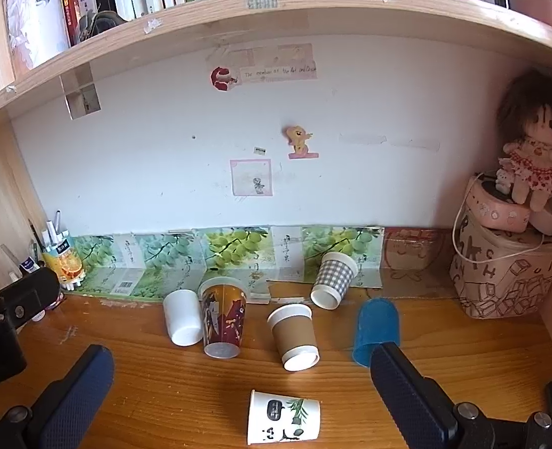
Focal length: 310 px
Q1. What is the depth value of the pink tin near <495, 205>? A rough figure will do. Tell me briefly.
A1. The depth of the pink tin near <495, 205> is 39 cm.

Q2. Work out how far the white panda cup near <283, 417> is from the camera's viewpoint. A rough figure will do. Use a full sentence.
A2. The white panda cup near <283, 417> appears at a camera distance of 32 cm.

Q3. ok so the point at <82, 107> and the lettered box near <504, 278>, which one is further away from the camera in this shot
Use a full sentence.
A3. Of the point at <82, 107> and the lettered box near <504, 278>, the camera is farther from the point at <82, 107>.

Q4. Distance of the point at <99, 264> from camera < 100 cm? Write 1 for yes and 0 for no.
A4. 1

Q5. Is distance camera to the blue cup near <377, 330> smaller than 30 cm? Write 1 for yes and 0 for no.
A5. 0

Q6. Can you see whether the point at <22, 132> or the point at <72, 33> is farther from the camera? Use a full sentence.
A6. Measured from the camera, the farther of the point at <22, 132> and the point at <72, 33> is the point at <22, 132>.

Q7. How much distance separates the camera from the point at <303, 293>? A rough figure will do. Use a full sentence.
A7. The distance between the lens and the point at <303, 293> is 57 cm.

Q8. what's the real distance the lettered box near <504, 278> to the blue cup near <377, 330>
A rough figure will do. Use a full sentence.
A8. Between the lettered box near <504, 278> and the blue cup near <377, 330>, the distance is 25 cm.

